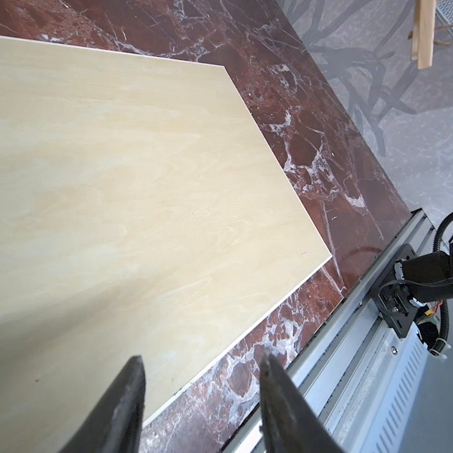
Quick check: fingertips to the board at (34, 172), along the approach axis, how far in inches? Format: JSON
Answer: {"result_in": 4.6}
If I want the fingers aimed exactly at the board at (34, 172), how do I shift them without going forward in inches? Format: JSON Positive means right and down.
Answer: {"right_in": -4.7, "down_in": -1.3}
